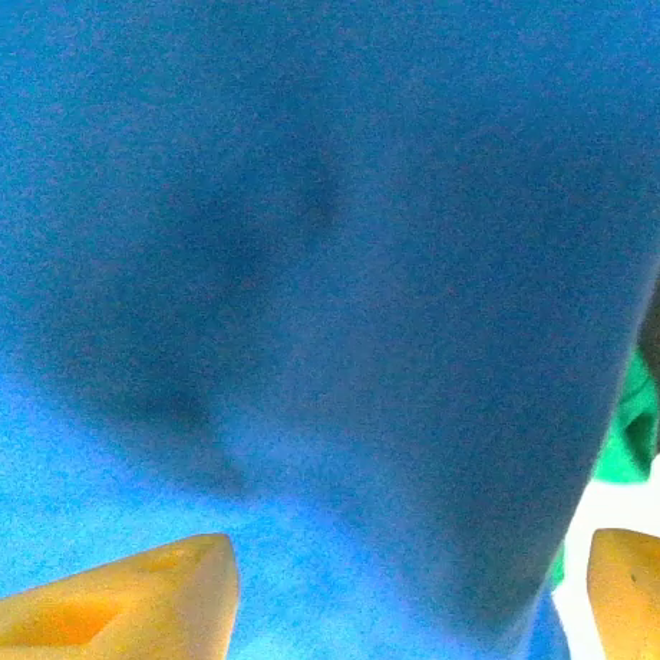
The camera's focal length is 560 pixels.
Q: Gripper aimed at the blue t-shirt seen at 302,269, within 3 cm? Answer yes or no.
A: no
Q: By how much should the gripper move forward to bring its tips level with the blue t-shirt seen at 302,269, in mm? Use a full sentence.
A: In the pointing direction, the distance still to close between the jaws and the blue t-shirt seen at 302,269 is 32 mm.
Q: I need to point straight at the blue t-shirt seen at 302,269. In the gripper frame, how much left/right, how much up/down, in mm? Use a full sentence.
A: To line the gripper up with the blue t-shirt seen at 302,269 in its own frame, it should move 21 mm to the left and 40 mm up.
